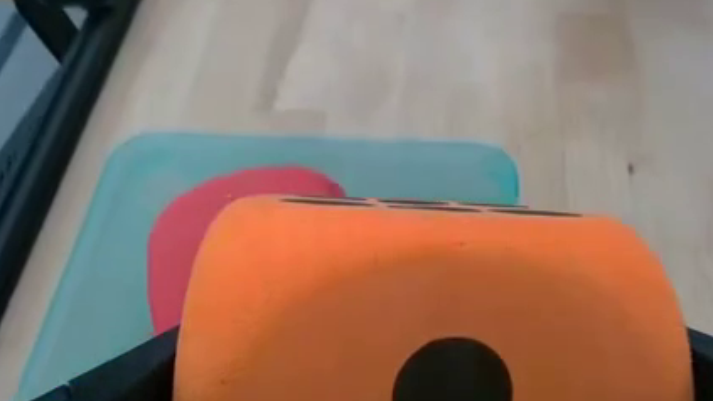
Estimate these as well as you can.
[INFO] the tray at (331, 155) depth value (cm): 31.2
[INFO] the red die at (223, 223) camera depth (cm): 8.5
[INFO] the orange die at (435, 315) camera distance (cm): 7.2
